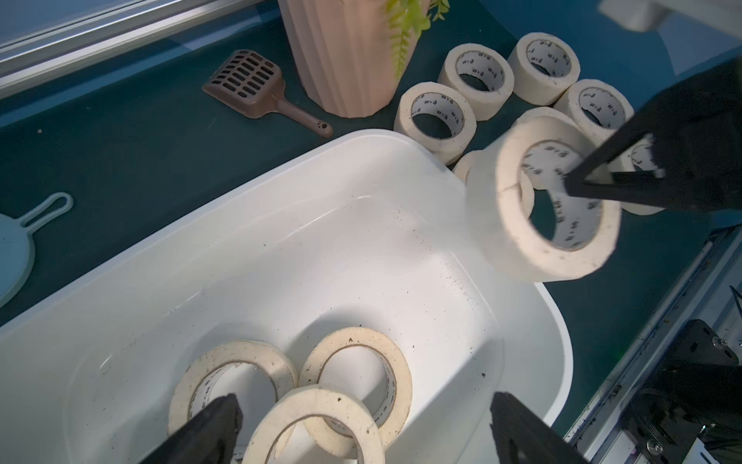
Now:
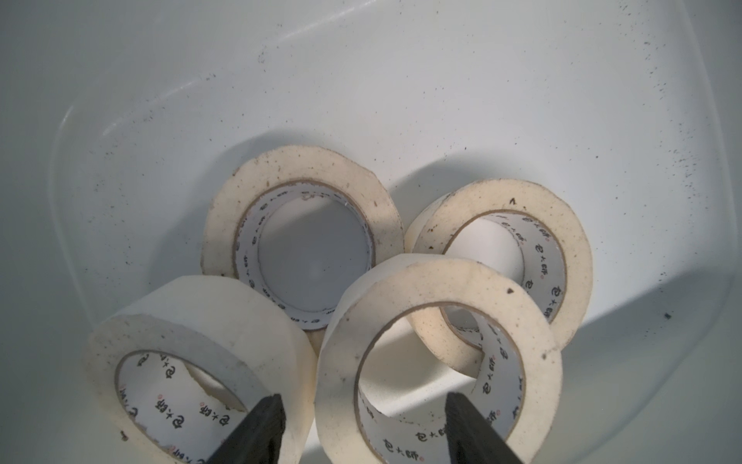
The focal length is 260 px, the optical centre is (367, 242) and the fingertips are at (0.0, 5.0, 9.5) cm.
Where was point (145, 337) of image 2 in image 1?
out of view
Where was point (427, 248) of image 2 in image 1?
[307, 381]
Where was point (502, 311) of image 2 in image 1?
[338, 412]
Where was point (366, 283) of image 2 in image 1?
[264, 418]
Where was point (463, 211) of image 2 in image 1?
[324, 353]
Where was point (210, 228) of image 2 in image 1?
[172, 408]
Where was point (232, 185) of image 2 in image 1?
[186, 377]
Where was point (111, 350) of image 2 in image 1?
out of view
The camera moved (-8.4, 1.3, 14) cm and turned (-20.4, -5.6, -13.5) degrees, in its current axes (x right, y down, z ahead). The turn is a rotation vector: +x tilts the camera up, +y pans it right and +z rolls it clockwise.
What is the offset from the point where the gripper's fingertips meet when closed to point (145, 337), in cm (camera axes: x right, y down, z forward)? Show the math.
In image 1: out of view, so can't triangulate
Depth by eye ≈ 11.1 cm
Right of the camera ≈ -9.5 cm
Down from the camera ≈ 3.8 cm
From the fingertips = (right, down, depth) − fingertips = (-9.5, 3.8, 11.1) − (0.0, 5.0, 9.5) = (-9.5, -1.2, 1.6) cm
Would the fingertips close on that exact spot? no
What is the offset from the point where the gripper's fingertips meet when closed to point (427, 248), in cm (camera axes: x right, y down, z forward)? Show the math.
In image 1: (307, 381)
Lens distortion: small
Without the rotation = (307, 381) rotated by (20.4, 5.6, 13.5) degrees = (321, 264)
Parallax in x = 321 − 427 = -106 px
Pixels from centre = 321 − 367 = -46 px
Depth = (focal length × move right − pixels from centre × move ahead) ÷ parallax = (260 × (-8.4) − (-46) × 14) ÷ (-106) = (-2184 − (-644)) ÷ (-106) = -1540 ÷ (-106) = 14.5 cm
Right of the camera = (x − centre x) × depth ÷ focal length = (427 − 367) × 14.5 ÷ 260 = 3.3 cm
Down from the camera = (y − centre y) × depth ÷ focal length = (248 − 242) × 14.5 ÷ 260 = 0.3 cm
From the fingertips = (right, down, depth) − fingertips = (3.3, 0.3, 14.5) − (0.0, 5.0, 9.5) = (3.3, -4.7, 5.0) cm
Would the fingertips close on that exact spot? no
